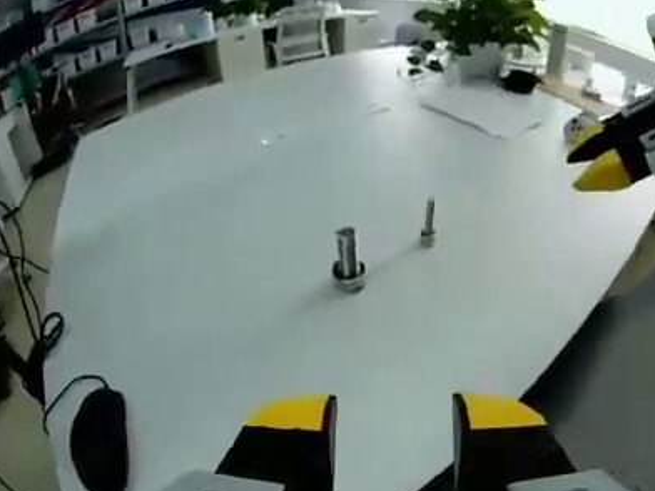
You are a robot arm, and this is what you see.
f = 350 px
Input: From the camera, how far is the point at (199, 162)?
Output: 61.7 centimeters
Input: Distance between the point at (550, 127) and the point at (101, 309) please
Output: 90.5 centimeters
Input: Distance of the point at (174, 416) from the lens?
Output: 27.1 centimeters
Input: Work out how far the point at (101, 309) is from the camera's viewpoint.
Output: 36.8 centimeters
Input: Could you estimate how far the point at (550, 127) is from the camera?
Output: 65.3 centimeters
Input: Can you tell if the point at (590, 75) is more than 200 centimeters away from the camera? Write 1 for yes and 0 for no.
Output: 0
